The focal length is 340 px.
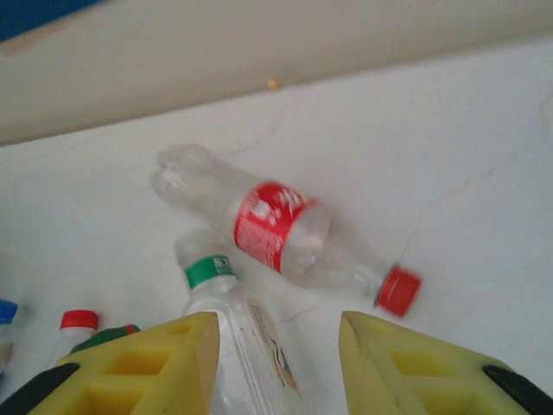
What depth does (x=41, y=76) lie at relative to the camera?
0.401m

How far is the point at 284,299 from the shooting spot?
10.83 inches

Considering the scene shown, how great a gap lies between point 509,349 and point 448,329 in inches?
1.36

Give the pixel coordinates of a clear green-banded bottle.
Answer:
(233, 321)

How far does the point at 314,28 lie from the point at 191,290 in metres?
0.247

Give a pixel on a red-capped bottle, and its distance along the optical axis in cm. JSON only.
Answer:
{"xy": [272, 229], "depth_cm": 23.1}

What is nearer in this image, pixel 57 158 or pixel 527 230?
pixel 527 230

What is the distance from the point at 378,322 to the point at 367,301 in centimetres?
17.8

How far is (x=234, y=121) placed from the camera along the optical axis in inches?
14.27

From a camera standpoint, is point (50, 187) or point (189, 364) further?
point (50, 187)

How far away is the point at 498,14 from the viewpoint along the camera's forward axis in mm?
269

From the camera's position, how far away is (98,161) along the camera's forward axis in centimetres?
43.2

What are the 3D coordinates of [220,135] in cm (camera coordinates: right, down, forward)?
(-5.8, -7.7, 36.3)

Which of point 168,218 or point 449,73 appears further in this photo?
point 168,218

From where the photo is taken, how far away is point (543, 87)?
25.1 centimetres

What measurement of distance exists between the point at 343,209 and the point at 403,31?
0.165 m

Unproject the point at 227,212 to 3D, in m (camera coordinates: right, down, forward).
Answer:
(-0.036, 0.004, 0.261)

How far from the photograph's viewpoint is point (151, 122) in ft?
1.369

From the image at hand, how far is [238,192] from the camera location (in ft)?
0.859
